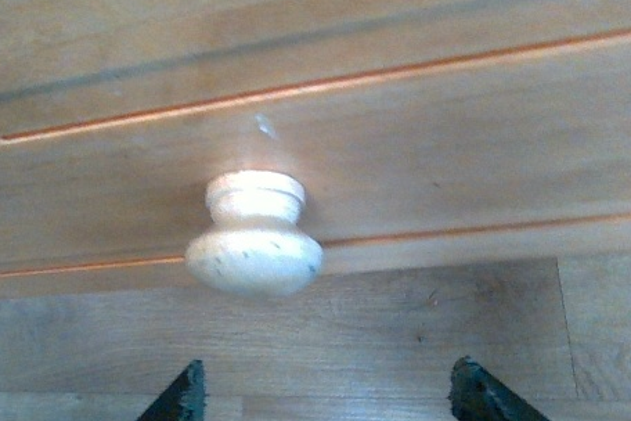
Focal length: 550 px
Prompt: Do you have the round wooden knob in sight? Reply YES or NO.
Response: YES

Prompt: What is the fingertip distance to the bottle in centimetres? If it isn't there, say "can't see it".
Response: can't see it

